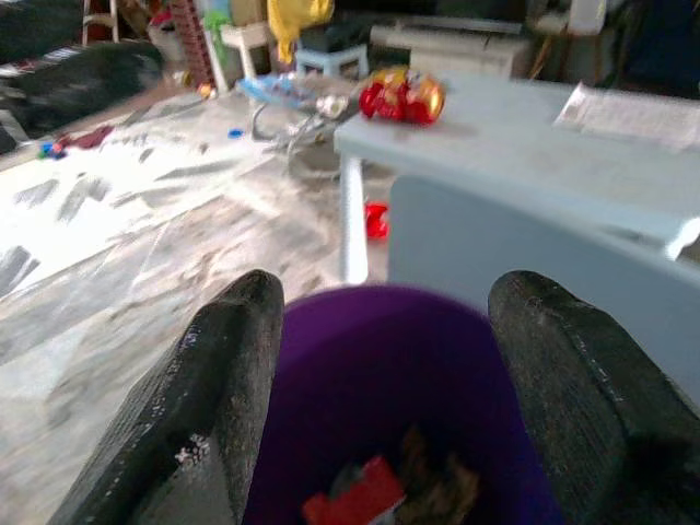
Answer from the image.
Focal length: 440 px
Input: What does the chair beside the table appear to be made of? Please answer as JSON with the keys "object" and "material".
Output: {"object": "chair", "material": "plastic"}
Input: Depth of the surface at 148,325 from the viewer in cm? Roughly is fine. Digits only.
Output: 122
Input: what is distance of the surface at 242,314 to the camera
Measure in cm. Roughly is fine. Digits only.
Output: 8
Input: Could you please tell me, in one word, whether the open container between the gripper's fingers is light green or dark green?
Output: Purple
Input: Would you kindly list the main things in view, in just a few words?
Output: Gripper fingers, bin, table, chair, shiny red object, scraps, floor
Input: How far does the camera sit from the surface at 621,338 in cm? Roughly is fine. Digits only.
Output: 7
